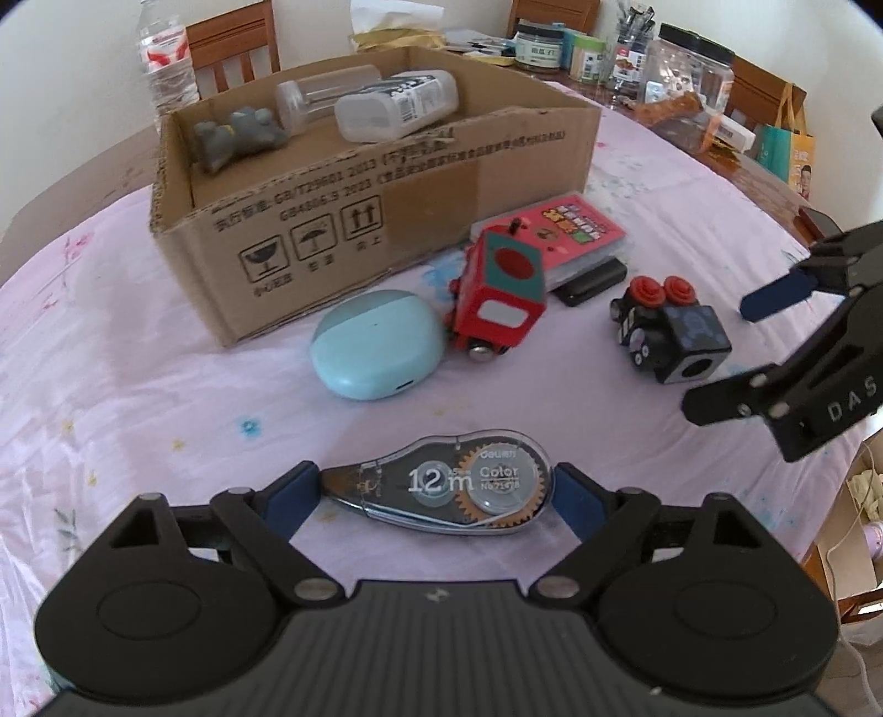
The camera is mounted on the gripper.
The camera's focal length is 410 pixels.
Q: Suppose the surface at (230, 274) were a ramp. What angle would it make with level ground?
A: 89°.
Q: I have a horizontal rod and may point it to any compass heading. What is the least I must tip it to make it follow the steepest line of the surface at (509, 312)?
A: 88°.
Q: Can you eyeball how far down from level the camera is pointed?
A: 55°.
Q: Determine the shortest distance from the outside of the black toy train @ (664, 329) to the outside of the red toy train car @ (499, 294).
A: 49 millimetres.
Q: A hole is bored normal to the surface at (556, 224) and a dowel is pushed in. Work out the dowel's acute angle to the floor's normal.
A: 1°.
